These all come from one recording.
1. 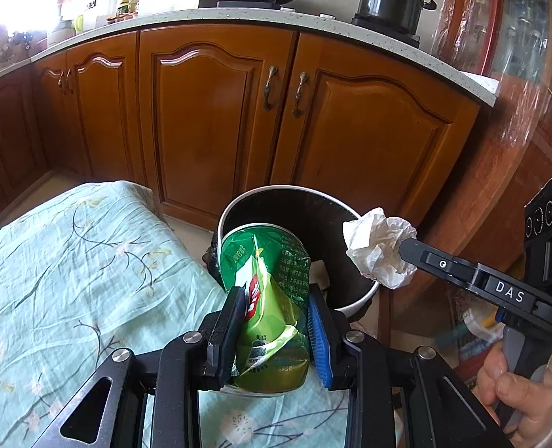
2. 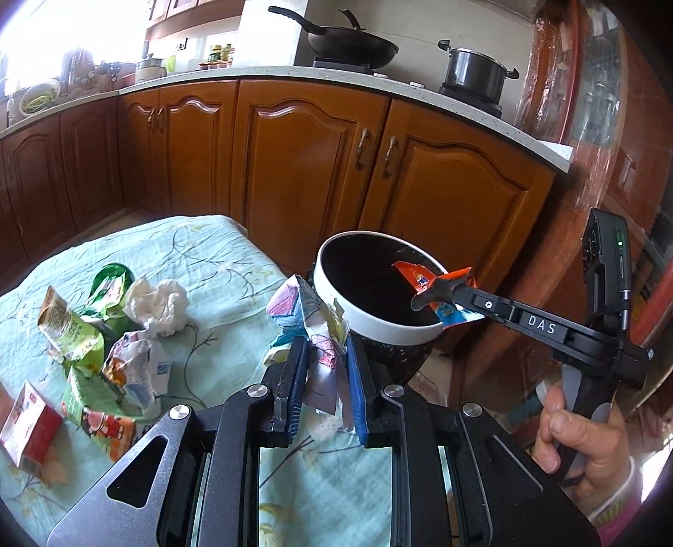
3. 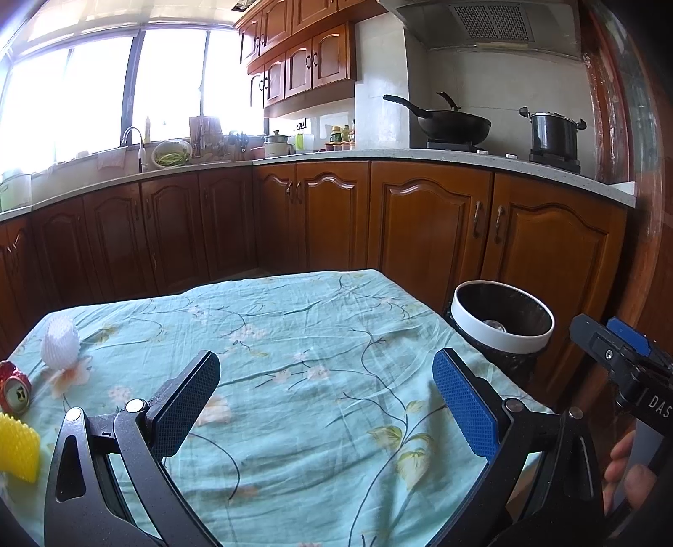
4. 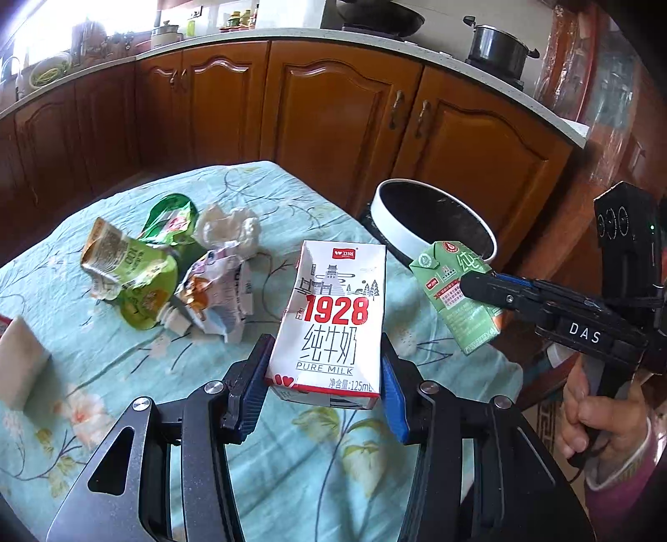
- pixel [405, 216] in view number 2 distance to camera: 0.65 m.
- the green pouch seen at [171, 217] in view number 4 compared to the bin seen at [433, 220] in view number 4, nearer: The green pouch.
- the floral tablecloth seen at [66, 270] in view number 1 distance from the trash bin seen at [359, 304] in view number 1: 0.34 m.
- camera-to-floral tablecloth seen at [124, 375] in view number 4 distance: 0.15 m.
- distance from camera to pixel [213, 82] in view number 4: 0.69 m.
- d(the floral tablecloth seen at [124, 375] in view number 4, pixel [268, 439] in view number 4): 0.12 m.
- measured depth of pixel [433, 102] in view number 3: 1.05 m.
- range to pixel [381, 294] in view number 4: 0.12 m.
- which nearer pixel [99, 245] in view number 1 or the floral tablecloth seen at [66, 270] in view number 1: The floral tablecloth seen at [66, 270] in view number 1.
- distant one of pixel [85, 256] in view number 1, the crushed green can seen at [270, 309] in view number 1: Pixel [85, 256] in view number 1.
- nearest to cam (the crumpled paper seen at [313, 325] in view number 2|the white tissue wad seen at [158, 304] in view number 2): The crumpled paper.
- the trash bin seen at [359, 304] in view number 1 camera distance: 0.22 m.
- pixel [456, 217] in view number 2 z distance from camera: 0.59 m.
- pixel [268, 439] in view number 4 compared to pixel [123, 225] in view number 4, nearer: Pixel [268, 439] in view number 4.
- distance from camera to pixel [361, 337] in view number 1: 0.07 m.
